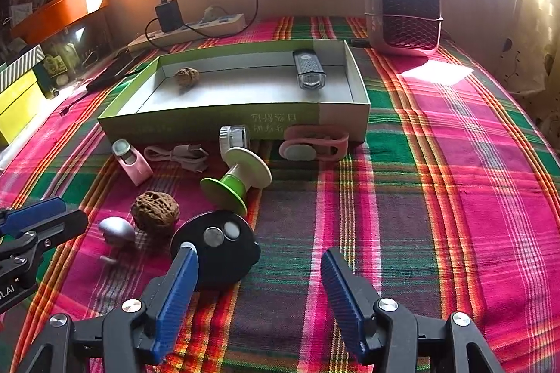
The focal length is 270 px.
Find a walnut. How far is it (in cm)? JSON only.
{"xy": [154, 211], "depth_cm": 14.6}
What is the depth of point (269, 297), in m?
0.13
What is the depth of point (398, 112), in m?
0.22
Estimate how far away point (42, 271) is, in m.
0.15
